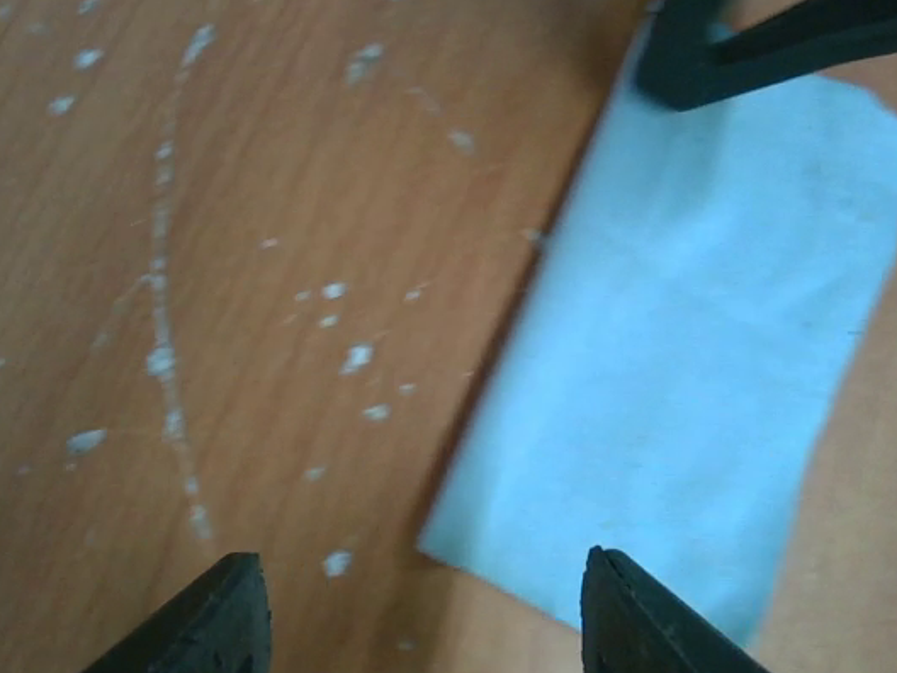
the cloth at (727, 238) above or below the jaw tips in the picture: above
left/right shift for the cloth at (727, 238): 6.8 cm to the right
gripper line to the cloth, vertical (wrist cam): 3.2 cm up
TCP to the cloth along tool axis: 7.4 cm
